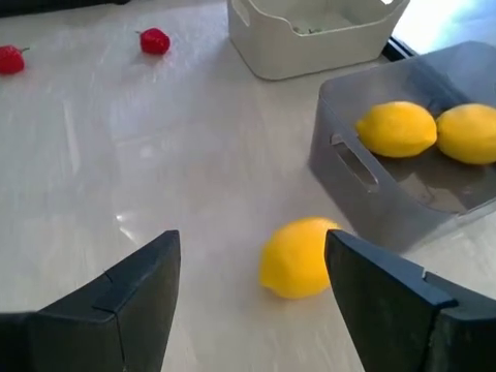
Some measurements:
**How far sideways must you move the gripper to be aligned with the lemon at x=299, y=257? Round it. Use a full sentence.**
The left-right offset of the lemon at x=299, y=257 with respect to the end effector is 4 cm to the right.

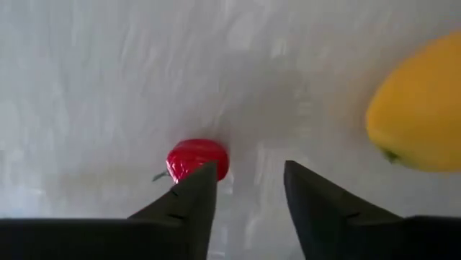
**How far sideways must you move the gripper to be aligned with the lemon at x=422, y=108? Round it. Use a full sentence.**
The left-right offset of the lemon at x=422, y=108 with respect to the end effector is 7 cm to the right.

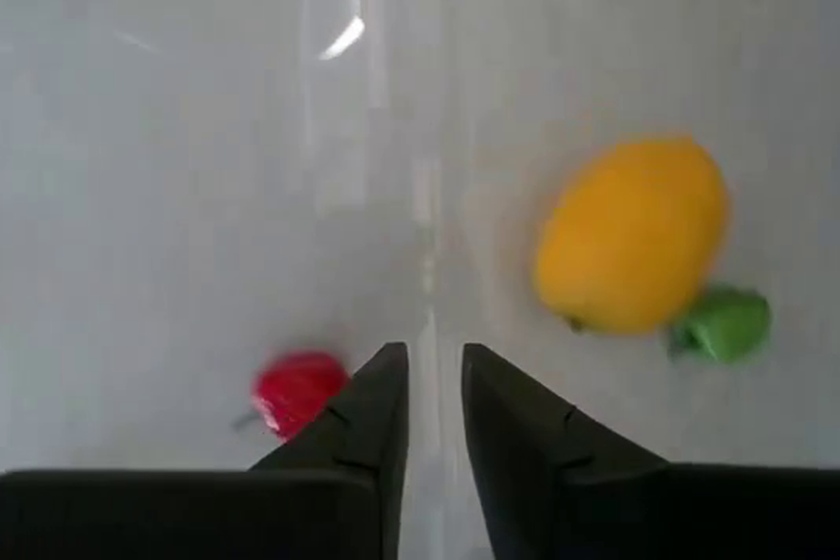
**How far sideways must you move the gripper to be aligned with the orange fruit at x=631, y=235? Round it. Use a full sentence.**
The left-right offset of the orange fruit at x=631, y=235 with respect to the end effector is 7 cm to the right.

